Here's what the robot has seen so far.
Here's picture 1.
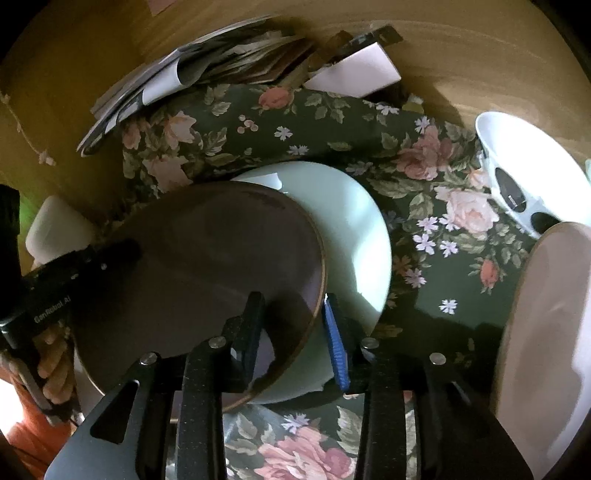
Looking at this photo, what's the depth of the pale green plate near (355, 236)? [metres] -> Around 0.144 meters.
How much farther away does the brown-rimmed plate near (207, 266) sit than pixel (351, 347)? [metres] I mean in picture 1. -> 0.078 meters, approximately.
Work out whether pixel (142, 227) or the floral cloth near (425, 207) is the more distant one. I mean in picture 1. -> Pixel (142, 227) is more distant.
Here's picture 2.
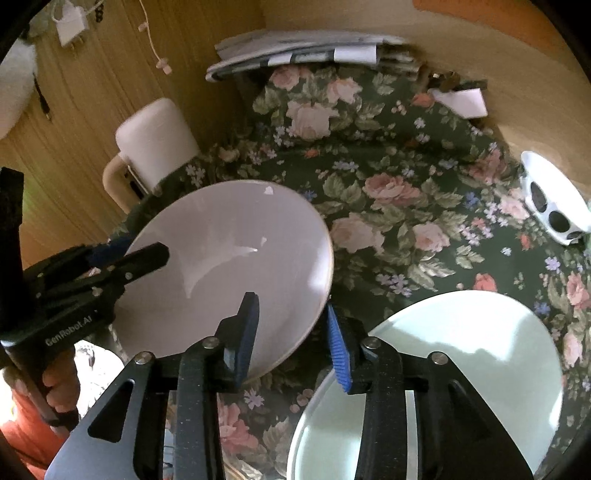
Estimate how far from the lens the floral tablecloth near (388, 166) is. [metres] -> About 0.236 meters from the camera.
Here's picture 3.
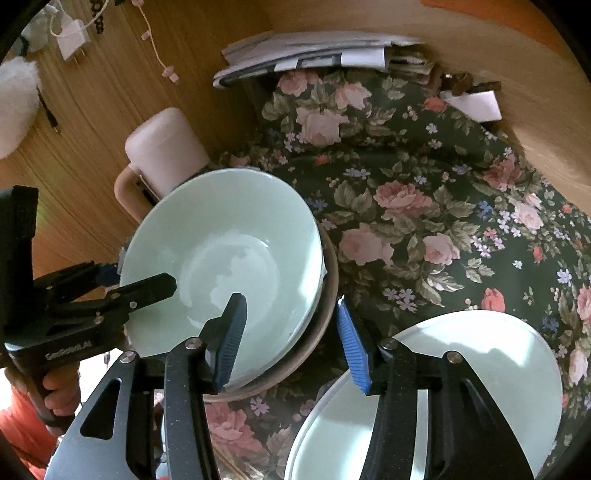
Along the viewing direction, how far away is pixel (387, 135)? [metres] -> The depth is 0.202 meters.
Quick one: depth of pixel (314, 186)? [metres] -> 0.248 meters or so.
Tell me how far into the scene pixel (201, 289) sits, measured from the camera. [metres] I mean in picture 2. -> Close to 0.171 meters.
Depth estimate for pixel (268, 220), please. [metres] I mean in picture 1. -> 0.162 meters, roughly.
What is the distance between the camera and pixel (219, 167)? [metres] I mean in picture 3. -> 0.251 meters, roughly.
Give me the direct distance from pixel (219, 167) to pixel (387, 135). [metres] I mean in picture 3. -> Just about 0.192 meters.
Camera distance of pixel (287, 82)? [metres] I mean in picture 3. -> It's roughly 0.205 meters from the lens.
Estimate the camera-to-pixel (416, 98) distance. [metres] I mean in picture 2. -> I'd estimate 0.165 meters.
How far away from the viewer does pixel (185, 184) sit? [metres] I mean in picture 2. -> About 0.232 meters from the camera.
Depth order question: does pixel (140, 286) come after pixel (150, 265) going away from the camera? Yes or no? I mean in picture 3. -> no
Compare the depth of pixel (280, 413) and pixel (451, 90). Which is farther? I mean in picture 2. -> That would be pixel (451, 90).
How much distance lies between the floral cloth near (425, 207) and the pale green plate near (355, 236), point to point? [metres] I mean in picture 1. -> It's about 0.060 meters.
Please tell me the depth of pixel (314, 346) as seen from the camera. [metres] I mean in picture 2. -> About 0.142 meters from the camera.
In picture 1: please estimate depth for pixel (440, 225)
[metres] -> I'd say 0.134 meters.
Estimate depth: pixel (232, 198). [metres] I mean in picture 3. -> 0.169 meters from the camera.
